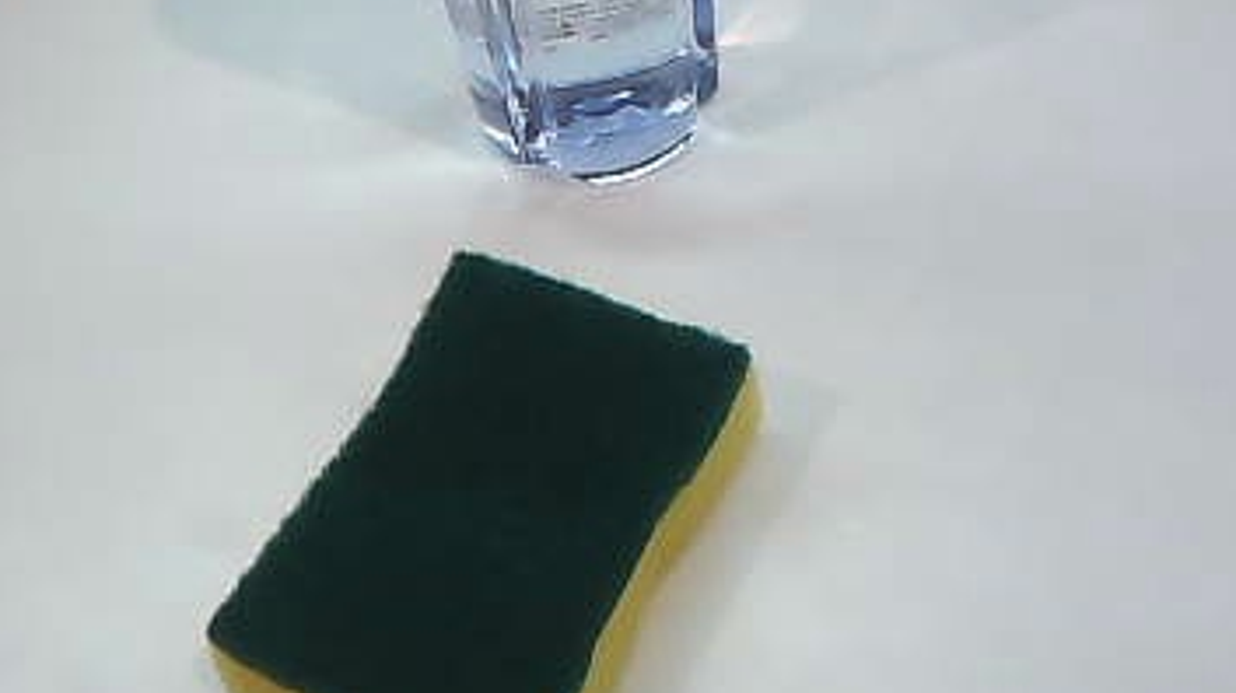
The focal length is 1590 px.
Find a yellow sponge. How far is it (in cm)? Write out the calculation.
Position in the image: (491, 519)
Endpoints: (340, 449), (647, 612)
Size in the image = sqrt((647 - 340)**2 + (612 - 449)**2) = 348 px
Physical size ~ 6.8 cm
Distance from the camera = focal length * physical size / size in the image = 1590 * 6.8 / 348 = 31.1 cm
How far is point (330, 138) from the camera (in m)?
0.414
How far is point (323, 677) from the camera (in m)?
0.295
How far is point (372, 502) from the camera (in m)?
0.314
